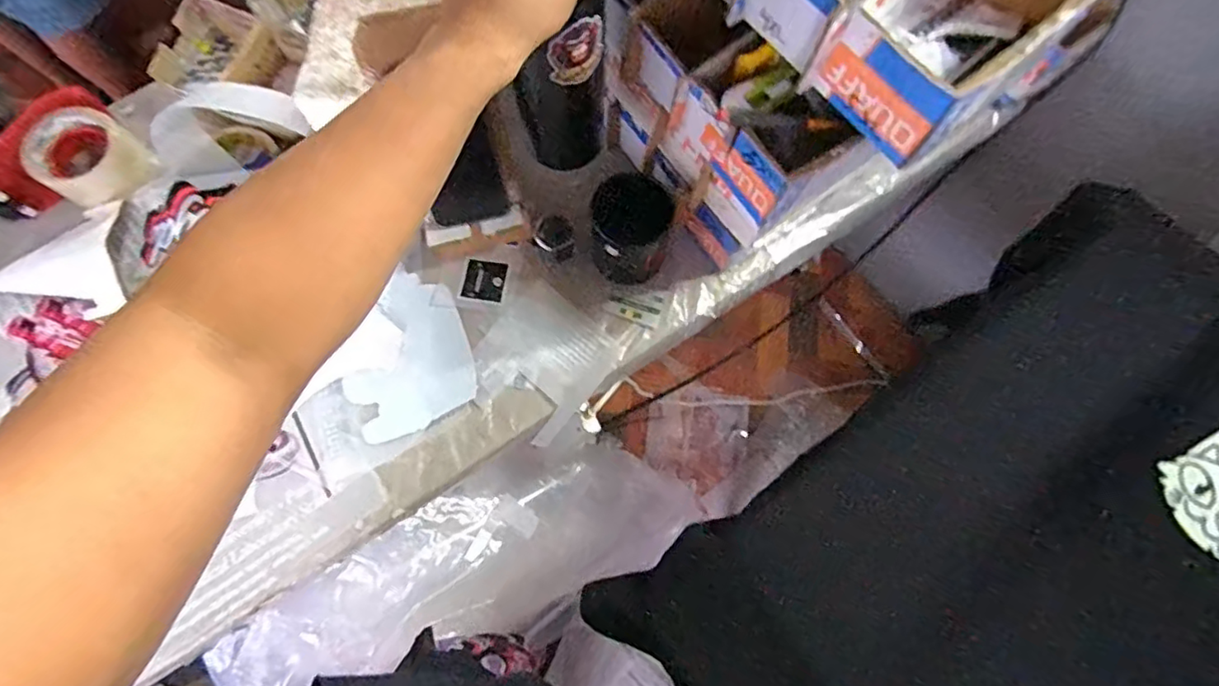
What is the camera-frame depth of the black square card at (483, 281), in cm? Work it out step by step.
Edges: (463, 277), (505, 285)
Physical span parallel to the image plane ≈ 4.6 cm
Apparent span = √((505 - 463)² + (285 - 277)²) = 43 px
Focal length ≈ 590 px
Distance from the camera = focal length · physical span / apparent span = 590 · 4.6 / 43 = 63.1 cm
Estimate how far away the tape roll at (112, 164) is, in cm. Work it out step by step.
Edges: (38, 120), (132, 192)
Physical span parallel to the image plane ≈ 12.8 cm
Apparent span = √((132 - 38)² + (192 - 120)²) = 118 px
Distance from the camera = focal length · physical span / apparent span = 590 · 12.8 / 118 = 64.0 cm
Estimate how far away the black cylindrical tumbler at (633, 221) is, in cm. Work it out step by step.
Edges: (633, 171), (633, 285)
Physical span parallel to the image plane ≈ 11.8 cm
Apparent span = 285 - 171 = 114 px
Distance from the camera = focal length · physical span / apparent span = 590 · 11.8 / 114 = 61.1 cm
